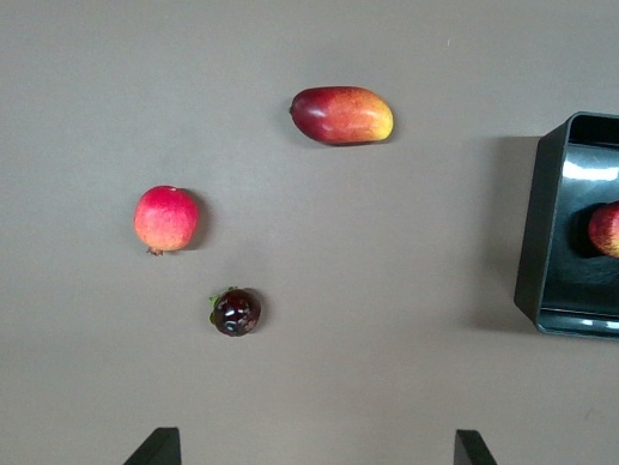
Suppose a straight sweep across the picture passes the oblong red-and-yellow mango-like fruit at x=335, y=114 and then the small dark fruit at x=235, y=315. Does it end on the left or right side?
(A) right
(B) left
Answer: B
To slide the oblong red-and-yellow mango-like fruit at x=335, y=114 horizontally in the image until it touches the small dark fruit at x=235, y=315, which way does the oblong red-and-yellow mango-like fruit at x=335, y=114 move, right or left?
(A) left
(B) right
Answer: A
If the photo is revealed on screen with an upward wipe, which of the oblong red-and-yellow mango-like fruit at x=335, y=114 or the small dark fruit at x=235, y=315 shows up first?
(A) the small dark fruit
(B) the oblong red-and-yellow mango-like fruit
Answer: A
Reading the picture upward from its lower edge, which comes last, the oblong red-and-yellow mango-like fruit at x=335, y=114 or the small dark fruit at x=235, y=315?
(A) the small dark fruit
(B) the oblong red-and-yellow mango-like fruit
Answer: B
